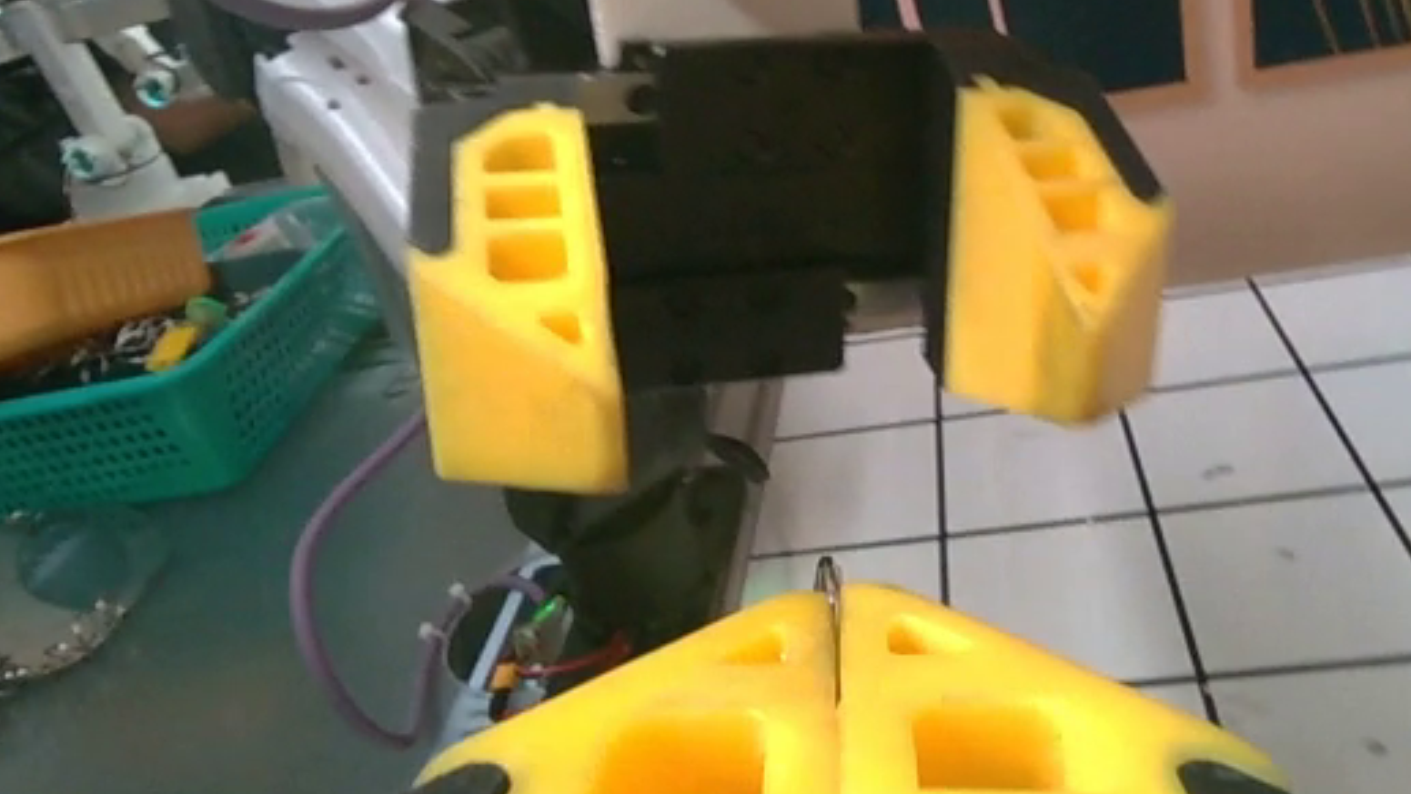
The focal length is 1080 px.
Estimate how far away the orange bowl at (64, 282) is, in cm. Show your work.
True span ≈ 7.7 cm
Edge pixels: (49, 227), (80, 343)
Span in the image = √((80 - 49)² + (343 - 227)²) = 120 px
Depth = focal length × true span / span in the image = 1080 × 7.7 / 120 = 69.3 cm
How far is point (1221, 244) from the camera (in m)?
0.74
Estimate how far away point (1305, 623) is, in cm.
43.4
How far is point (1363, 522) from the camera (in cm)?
47.6
